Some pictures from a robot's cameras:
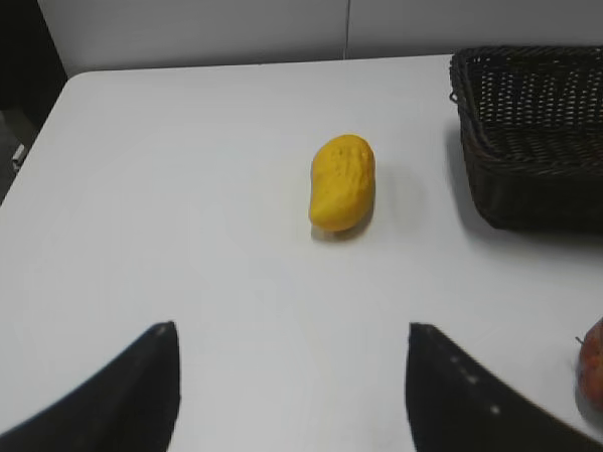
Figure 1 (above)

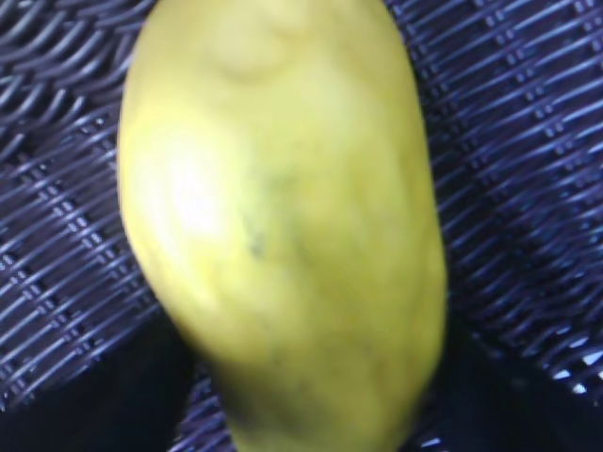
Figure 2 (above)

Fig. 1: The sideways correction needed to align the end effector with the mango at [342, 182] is 4.8 centimetres right.
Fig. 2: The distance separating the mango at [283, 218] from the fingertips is 5.0 centimetres.
